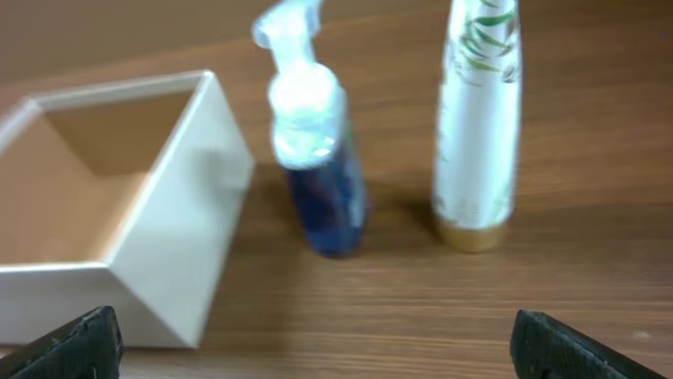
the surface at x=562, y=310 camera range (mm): 248
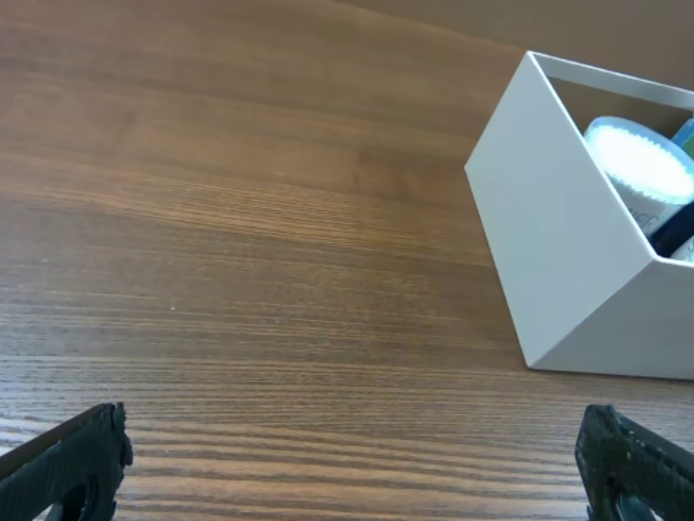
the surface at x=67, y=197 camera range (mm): 271
